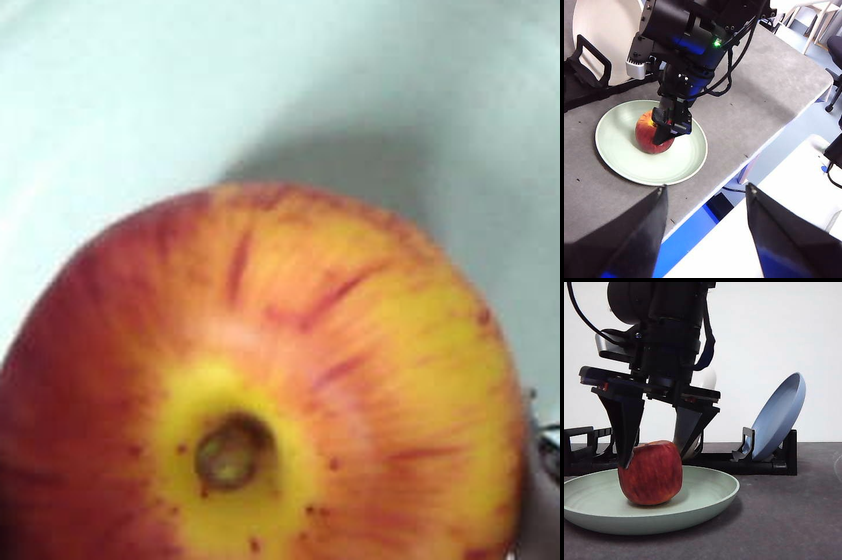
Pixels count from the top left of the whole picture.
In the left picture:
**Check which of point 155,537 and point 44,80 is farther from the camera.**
Point 44,80.

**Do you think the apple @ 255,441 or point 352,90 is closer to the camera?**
The apple @ 255,441.

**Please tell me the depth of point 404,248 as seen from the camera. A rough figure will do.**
12 centimeters.

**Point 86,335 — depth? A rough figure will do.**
11 centimeters.

